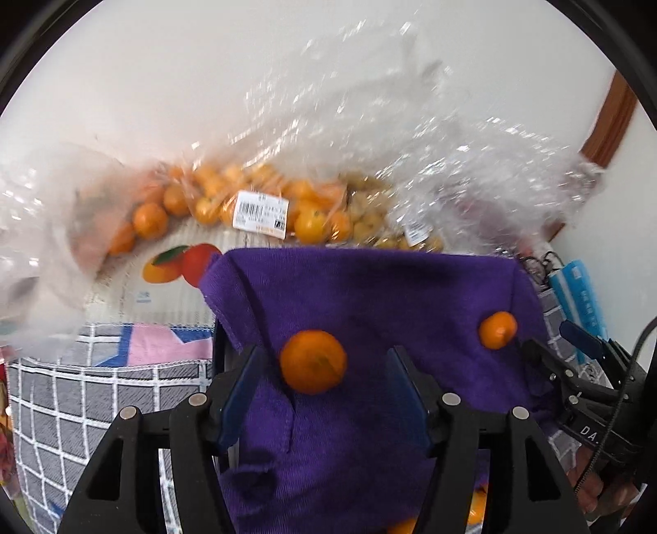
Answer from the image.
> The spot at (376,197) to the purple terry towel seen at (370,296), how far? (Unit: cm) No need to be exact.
10
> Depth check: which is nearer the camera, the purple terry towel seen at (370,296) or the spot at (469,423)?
spot at (469,423)
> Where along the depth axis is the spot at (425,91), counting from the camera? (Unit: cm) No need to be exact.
19
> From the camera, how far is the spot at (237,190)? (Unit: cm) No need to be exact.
22
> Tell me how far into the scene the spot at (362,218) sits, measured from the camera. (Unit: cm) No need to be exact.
25
